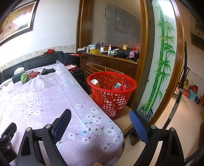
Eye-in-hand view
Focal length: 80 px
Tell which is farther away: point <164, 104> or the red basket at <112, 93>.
I'd go with point <164, 104>.

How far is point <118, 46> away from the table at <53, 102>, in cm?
79.5 cm or so.

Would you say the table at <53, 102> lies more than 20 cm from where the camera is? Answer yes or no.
yes

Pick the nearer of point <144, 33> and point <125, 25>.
Point <144, 33> is the nearer one.

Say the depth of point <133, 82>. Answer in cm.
Looks like 32.3 cm.

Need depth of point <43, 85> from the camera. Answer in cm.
It's roughly 33.1 cm from the lens.

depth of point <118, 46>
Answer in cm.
About 74.2 cm.

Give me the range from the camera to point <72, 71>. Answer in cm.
Estimated at 116.7 cm.

